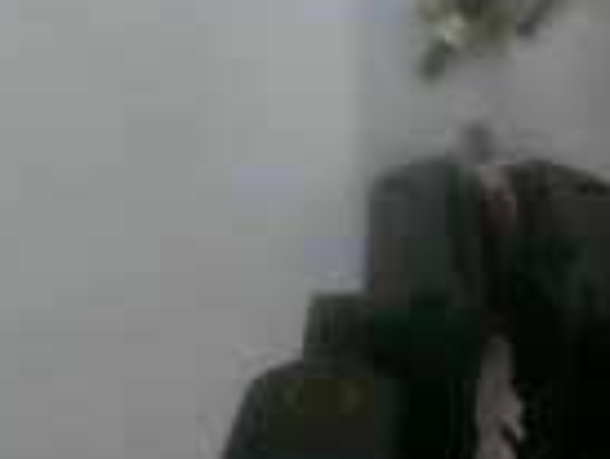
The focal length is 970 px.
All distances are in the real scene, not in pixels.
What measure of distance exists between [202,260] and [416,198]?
1.36 inches

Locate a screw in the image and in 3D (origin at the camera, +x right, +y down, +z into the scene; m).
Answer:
(474, 144), at (0.019, -0.010, 0.107)

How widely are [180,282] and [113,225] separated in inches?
0.40

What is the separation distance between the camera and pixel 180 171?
0.112m

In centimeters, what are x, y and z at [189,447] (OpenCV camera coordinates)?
(-1.4, 2.7, 12.2)

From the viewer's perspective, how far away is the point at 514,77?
0.343ft

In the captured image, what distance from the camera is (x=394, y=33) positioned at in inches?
4.12

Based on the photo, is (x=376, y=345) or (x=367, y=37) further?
(x=367, y=37)

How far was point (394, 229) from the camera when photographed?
3.32 inches

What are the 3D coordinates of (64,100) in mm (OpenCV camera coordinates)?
(-27, -15, 110)

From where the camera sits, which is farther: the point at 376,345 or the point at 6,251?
the point at 6,251

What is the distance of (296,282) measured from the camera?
114 mm

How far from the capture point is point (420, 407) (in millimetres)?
74

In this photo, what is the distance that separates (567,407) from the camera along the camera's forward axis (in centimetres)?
7.2

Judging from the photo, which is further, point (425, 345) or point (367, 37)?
point (367, 37)

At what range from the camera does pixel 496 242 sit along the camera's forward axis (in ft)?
0.301
